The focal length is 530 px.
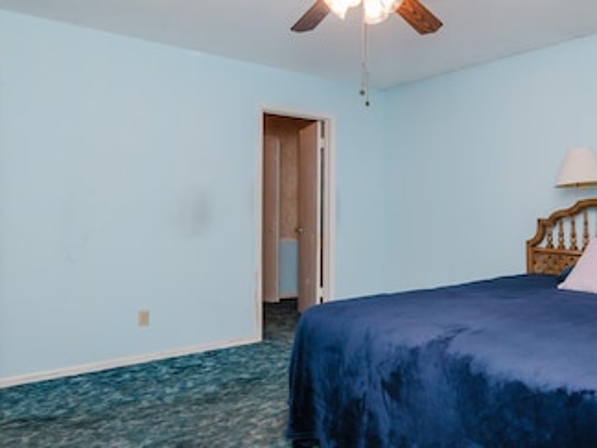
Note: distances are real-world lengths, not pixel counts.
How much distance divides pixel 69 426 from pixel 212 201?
206cm

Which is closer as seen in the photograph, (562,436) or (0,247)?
(562,436)

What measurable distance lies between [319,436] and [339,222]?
301 centimetres

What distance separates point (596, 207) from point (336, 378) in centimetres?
235

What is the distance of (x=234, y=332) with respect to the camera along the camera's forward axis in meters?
4.62

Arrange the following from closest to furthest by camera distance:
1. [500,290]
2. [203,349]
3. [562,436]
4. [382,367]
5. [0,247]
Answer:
1. [562,436]
2. [382,367]
3. [500,290]
4. [0,247]
5. [203,349]

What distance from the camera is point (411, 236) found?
5.07 meters

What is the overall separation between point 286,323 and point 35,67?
3.08 metres

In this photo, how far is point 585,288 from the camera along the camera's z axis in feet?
8.97

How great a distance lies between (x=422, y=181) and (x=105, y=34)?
2802 millimetres

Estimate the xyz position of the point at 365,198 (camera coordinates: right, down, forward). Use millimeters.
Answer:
(705, -252, 5346)

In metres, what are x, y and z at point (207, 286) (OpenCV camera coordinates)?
(-0.71, 0.53, 4.51)

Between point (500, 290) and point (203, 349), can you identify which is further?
point (203, 349)

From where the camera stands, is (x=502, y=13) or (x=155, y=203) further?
(x=155, y=203)

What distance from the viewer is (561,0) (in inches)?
117

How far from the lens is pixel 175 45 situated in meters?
4.35

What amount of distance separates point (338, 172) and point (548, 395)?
3.93 meters

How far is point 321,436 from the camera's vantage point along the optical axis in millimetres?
2379

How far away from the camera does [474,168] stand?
441 cm

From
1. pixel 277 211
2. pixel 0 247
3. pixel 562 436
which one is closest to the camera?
pixel 562 436

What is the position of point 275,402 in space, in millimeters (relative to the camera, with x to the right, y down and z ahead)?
(-123, 1075, 3168)

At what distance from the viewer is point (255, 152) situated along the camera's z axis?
15.5ft

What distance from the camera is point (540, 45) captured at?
12.4ft
